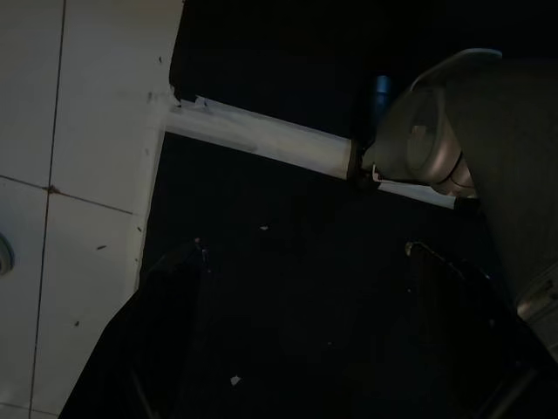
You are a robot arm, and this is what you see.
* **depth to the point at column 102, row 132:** 60.6 centimeters
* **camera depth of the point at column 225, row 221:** 62.6 centimeters
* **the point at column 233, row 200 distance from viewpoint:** 61.5 centimeters
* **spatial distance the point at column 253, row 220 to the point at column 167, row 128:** 21.0 centimeters
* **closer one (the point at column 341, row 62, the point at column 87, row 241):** The point at column 341, row 62
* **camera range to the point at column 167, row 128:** 59.2 centimeters
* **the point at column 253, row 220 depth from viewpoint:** 62.4 centimeters
